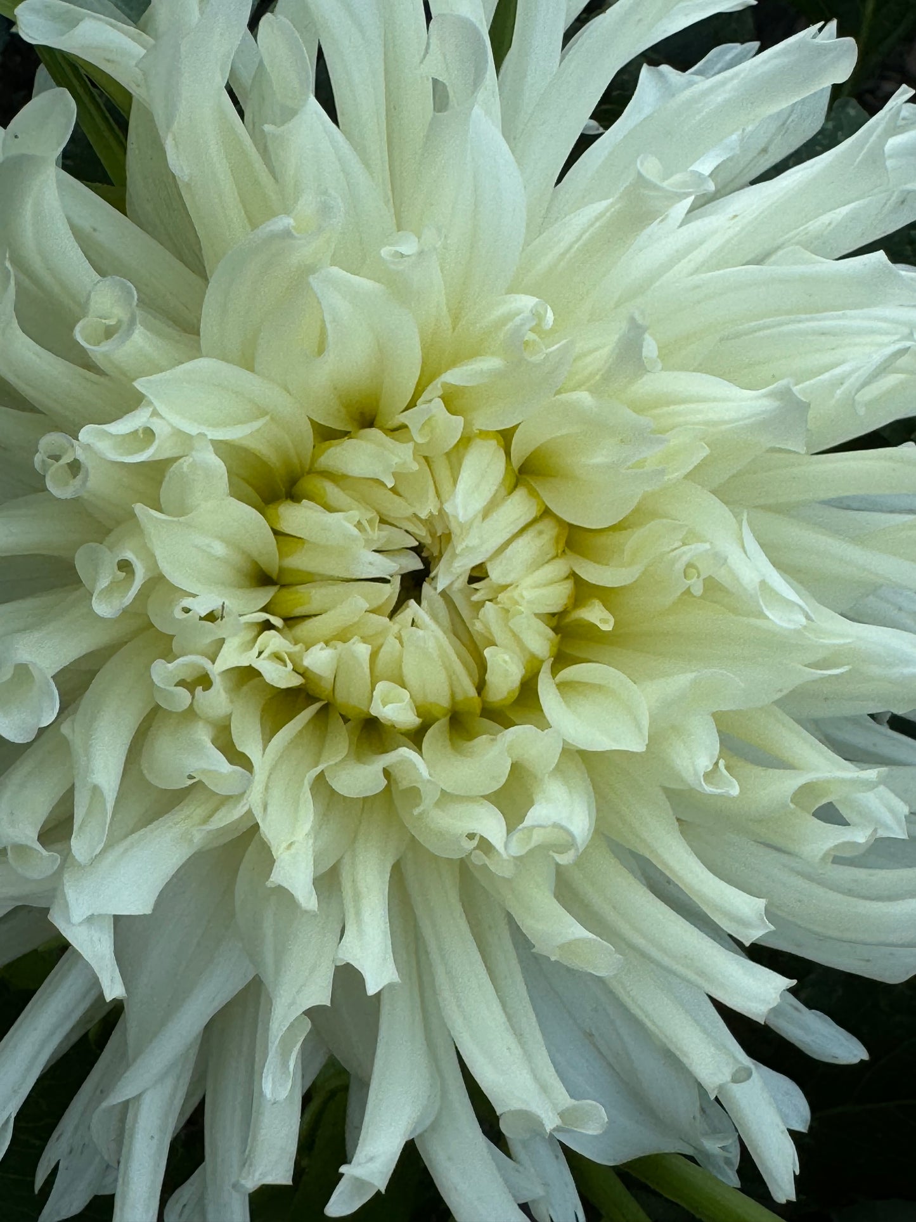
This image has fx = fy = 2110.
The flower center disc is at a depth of 35.8 cm.
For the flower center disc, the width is 5.0 cm.
